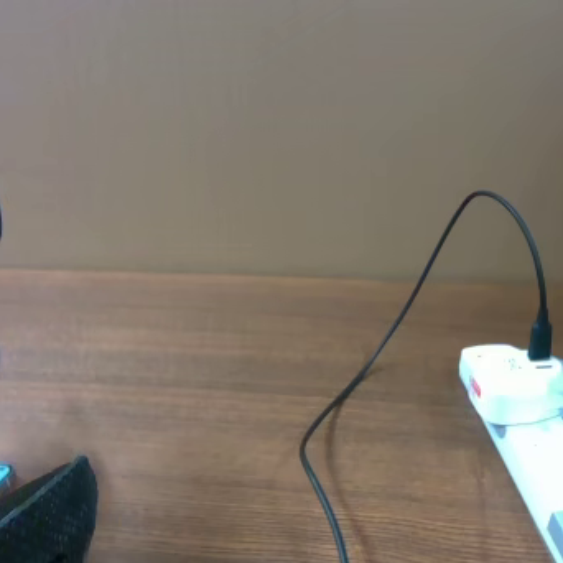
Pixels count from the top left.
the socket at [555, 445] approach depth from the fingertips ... 8 inches
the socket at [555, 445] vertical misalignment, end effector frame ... Down 6 inches
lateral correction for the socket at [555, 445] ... Right
